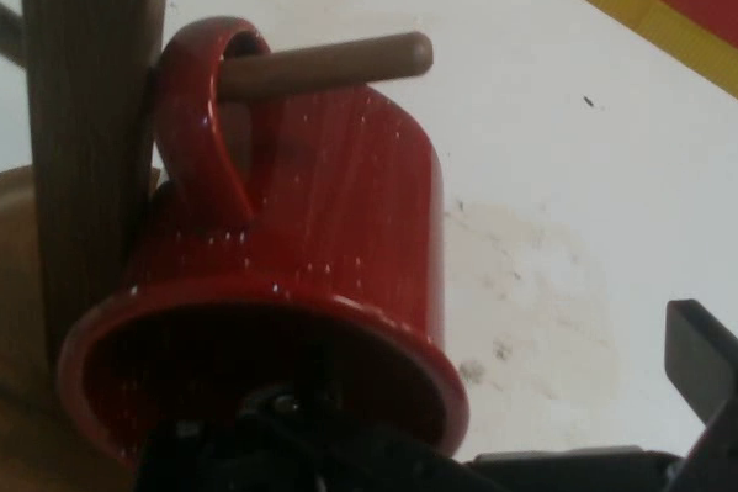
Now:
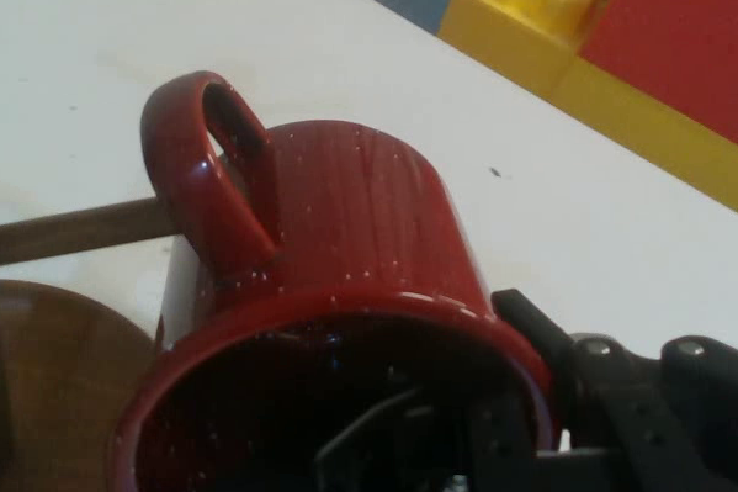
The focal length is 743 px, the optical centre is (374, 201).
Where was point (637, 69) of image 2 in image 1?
[720, 16]
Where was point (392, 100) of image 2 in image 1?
[483, 22]
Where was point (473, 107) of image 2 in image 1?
[564, 36]
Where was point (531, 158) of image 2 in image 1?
[623, 91]
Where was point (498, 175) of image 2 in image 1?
[591, 104]
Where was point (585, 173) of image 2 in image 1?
[678, 109]
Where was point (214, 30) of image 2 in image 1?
out of view
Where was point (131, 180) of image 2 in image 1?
hidden
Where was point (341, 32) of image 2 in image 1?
out of view
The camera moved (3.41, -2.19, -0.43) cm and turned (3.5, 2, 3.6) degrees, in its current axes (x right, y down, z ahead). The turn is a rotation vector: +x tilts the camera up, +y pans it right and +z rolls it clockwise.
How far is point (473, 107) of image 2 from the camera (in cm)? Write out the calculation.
Match in image 1: (564, 36)
Lens distortion: small
With the camera's turn undone = (564, 36) rotated by (-3.5, -2, -3.6) degrees = (525, 74)
Shift in x = 525 − 473 = 52 px
Pixels from centre = 525 − 374 = 151 px
Depth = (focal length × move right − pixels from centre × move ahead) ÷ shift = (743 × 3.41 − 151 × (-0.43)) ÷ 52 = (2533.63 − (-64.93)) ÷ 52 = 2598.56 ÷ 52 = 50.0 cm
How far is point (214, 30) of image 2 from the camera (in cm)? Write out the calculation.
Match in image 1: out of view, so can't triangulate
Depth by eye ≈ 48.3 cm
